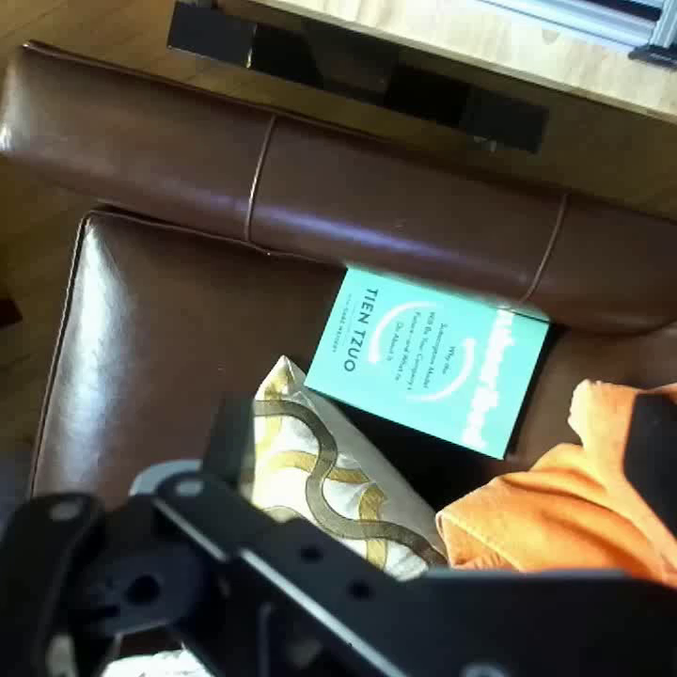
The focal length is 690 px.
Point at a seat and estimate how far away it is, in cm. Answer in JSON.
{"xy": [150, 356], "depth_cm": 83.2}
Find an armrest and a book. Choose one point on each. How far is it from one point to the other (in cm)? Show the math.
Armrest: at (394, 207), depth ~ 62.6 cm
Book: at (422, 361), depth ~ 76.6 cm
Difference in the image plane ~ 15.2 cm
Depth difference = 76.6 - 62.6 = 14.0 cm
Total distance = sqrt(difference in the image plane**2 + depth difference**2) = sqrt(15.2**2 + 14.0**2) = 20.7 cm
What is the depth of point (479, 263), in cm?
63.5
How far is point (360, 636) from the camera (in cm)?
7.7
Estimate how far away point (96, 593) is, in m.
0.11
